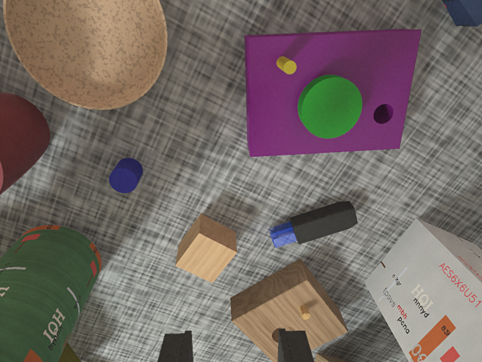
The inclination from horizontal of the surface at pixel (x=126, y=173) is 1 deg.
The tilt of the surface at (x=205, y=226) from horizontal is 90 deg.
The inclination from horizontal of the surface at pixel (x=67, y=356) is 90 deg.
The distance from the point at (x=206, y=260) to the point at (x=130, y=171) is 7 centimetres.
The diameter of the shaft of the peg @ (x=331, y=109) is 3 centimetres.
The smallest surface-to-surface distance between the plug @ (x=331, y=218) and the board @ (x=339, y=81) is 4 centimetres.
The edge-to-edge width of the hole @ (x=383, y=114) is 1 centimetre.
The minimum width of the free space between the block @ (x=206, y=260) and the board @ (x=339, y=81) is 5 centimetres.
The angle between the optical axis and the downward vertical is 26 deg.
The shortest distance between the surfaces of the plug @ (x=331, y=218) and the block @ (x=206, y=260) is 2 centimetres.
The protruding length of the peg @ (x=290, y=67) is 2 centimetres.
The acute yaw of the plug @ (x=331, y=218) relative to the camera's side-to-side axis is 19 deg.
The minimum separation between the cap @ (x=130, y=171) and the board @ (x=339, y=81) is 6 centimetres.
